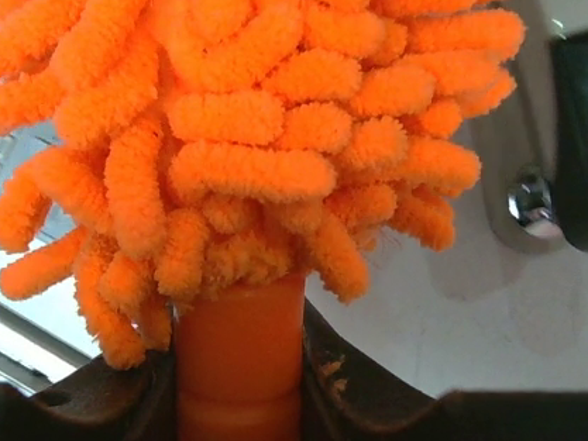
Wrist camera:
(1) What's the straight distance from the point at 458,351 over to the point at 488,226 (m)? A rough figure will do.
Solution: 0.05
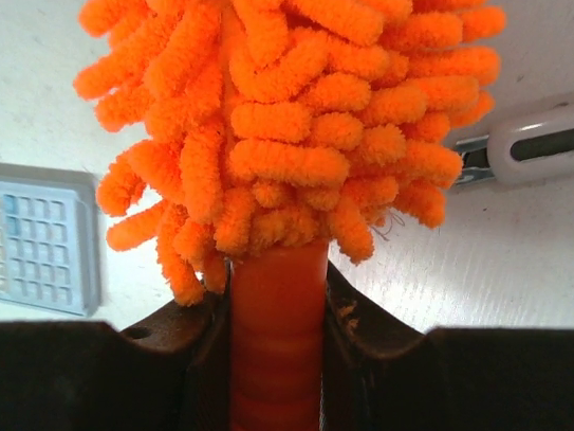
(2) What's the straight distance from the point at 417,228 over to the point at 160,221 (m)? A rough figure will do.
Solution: 0.14
